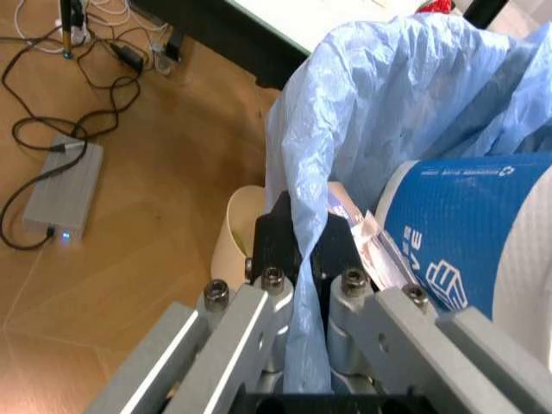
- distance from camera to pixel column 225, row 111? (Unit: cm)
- about 136.3 centimetres
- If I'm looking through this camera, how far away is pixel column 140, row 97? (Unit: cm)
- about 114.4 centimetres
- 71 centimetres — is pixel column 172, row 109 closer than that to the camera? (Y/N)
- N
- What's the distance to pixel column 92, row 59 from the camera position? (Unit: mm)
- about 1113 millimetres
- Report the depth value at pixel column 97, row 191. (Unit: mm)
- about 891 millimetres
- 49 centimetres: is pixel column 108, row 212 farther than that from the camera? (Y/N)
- Y
